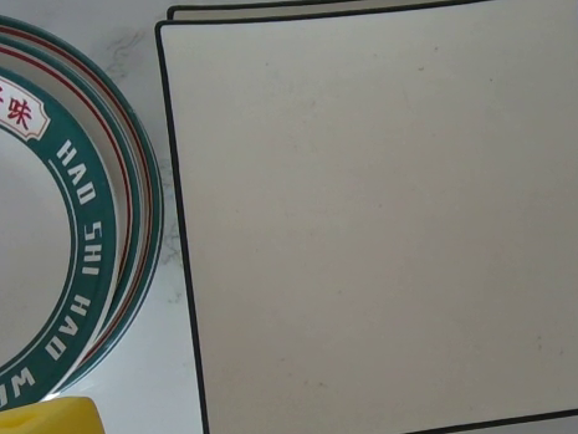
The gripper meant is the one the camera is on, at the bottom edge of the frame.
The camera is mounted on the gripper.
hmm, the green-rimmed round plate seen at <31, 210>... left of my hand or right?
To line up with the green-rimmed round plate seen at <31, 210>, the gripper must shift left.
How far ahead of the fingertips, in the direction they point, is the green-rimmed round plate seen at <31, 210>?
Along the gripper's pointing direction, the green-rimmed round plate seen at <31, 210> lies ahead of the fingertips by 0.146 meters.
